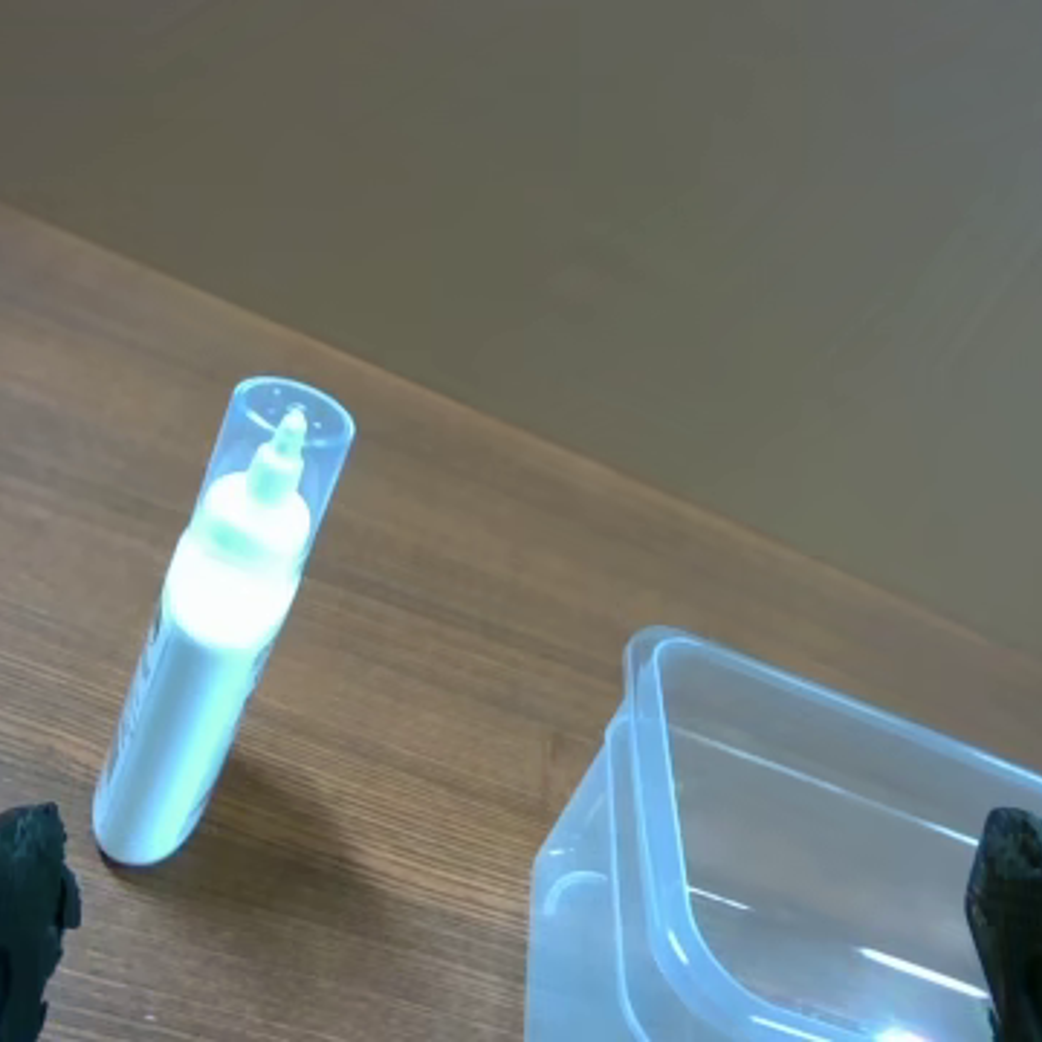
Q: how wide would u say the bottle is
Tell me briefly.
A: Roughly 2.6 centimetres.
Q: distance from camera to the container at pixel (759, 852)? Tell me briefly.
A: It's about 31.3 centimetres away.
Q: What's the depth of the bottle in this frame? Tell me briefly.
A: Roughly 22.1 centimetres.
